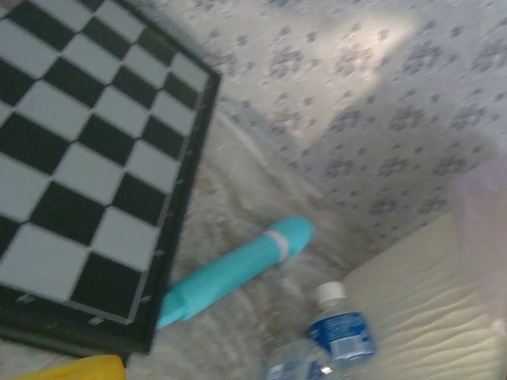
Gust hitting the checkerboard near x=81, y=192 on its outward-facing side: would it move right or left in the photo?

Right.

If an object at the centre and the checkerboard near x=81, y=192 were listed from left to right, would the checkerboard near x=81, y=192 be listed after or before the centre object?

Before.

